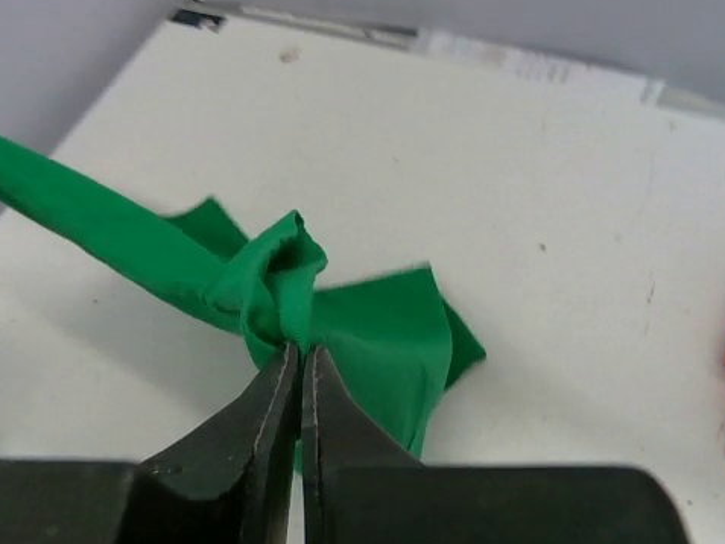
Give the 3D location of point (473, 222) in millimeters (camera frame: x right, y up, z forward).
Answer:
(120, 54, 661)

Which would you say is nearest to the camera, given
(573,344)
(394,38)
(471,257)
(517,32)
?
(573,344)

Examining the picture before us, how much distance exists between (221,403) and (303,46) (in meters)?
0.533

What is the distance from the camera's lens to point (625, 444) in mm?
520

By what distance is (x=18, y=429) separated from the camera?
2.149 feet

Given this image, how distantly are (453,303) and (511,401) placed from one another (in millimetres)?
117

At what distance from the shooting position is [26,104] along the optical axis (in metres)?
0.857

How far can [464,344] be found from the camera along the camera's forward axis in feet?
1.932

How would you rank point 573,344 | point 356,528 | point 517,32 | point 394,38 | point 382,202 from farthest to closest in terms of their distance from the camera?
point 394,38 → point 517,32 → point 382,202 → point 573,344 → point 356,528

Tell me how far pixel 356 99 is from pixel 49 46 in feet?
1.540

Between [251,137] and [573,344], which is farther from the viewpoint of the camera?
[251,137]

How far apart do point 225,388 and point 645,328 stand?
407 mm

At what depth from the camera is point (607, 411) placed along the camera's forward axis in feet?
1.760

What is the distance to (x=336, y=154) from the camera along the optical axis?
29.65 inches

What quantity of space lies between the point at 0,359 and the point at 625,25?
0.836m

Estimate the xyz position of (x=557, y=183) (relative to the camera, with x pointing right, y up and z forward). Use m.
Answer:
(0.211, 0.096, 0.663)

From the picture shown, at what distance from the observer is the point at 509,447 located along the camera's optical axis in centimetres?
53.9

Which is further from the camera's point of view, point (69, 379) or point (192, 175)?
point (192, 175)

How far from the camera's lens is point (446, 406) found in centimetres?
56.9

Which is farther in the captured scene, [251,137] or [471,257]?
[251,137]

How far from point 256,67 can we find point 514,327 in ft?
1.779

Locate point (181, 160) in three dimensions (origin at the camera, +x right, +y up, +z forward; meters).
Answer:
(-0.249, 0.154, 0.810)

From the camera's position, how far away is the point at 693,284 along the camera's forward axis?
57.6 centimetres
